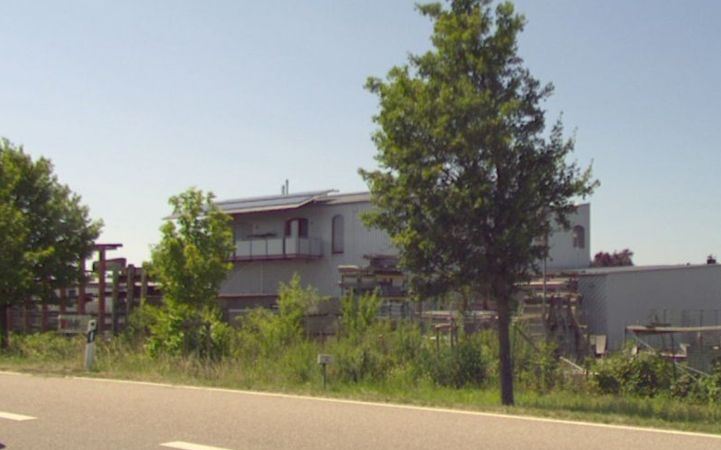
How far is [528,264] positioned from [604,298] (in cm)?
3190

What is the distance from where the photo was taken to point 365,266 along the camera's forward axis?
2213 inches

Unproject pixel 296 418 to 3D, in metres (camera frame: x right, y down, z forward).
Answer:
(-0.78, 2.34, 11.22)

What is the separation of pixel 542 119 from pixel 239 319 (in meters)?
22.2

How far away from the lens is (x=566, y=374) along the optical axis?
943 inches

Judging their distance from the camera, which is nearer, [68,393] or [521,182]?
[68,393]

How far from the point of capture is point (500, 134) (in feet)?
55.3

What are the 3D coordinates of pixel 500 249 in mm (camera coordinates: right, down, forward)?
(2689, 468, 17380)

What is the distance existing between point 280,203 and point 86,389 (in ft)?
175

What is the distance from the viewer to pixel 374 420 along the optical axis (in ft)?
36.0

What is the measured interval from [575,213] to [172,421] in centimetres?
896

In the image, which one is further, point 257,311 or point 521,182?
point 257,311

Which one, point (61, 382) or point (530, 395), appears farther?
point (530, 395)

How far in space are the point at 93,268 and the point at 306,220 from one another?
58.6 ft

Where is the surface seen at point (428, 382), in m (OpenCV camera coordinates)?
(1.82, 4.13, 24.19)

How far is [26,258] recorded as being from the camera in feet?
102

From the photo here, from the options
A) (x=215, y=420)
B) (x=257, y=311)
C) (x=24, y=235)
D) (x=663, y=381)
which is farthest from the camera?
(x=257, y=311)

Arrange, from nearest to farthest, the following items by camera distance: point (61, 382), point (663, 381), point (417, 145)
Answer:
point (61, 382) < point (417, 145) < point (663, 381)

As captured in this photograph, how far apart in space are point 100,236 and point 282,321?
10184 mm

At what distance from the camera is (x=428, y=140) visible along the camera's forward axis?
57.7ft

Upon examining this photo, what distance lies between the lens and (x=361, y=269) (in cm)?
5658

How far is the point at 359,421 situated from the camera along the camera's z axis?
10747 millimetres

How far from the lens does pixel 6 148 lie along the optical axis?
120 feet
